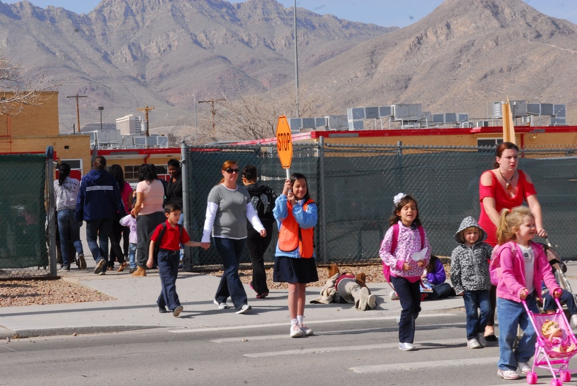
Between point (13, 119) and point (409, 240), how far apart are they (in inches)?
1668

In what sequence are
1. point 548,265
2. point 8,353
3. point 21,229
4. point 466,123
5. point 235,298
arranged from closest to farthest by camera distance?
1. point 548,265
2. point 8,353
3. point 235,298
4. point 21,229
5. point 466,123

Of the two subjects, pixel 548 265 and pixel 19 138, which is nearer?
pixel 548 265

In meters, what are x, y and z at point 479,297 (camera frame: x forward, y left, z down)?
(7.12, -1.75, 0.96)

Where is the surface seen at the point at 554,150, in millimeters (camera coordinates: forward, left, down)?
(13578, -4657, -747)

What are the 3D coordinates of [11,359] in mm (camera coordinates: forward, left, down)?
(7043, 2510, 1513)

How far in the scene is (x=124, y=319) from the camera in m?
8.79

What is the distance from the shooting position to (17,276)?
38.8 feet

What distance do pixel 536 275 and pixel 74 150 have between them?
1602 inches

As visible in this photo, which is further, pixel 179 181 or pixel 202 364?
pixel 179 181

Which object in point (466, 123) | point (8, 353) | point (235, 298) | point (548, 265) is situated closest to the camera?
point (548, 265)

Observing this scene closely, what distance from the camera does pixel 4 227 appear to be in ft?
38.3

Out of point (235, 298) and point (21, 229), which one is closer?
point (235, 298)

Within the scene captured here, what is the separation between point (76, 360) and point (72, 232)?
236 inches

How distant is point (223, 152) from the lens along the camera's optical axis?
12.4 meters

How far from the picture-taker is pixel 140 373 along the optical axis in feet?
21.0

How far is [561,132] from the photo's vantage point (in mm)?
28875

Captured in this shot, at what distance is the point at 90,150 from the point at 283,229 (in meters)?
40.3

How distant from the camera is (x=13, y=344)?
7.81 metres

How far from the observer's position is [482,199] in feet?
23.8

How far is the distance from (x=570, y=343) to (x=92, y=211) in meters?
8.33

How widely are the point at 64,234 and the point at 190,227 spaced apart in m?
2.28

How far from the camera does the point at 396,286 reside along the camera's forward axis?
276 inches
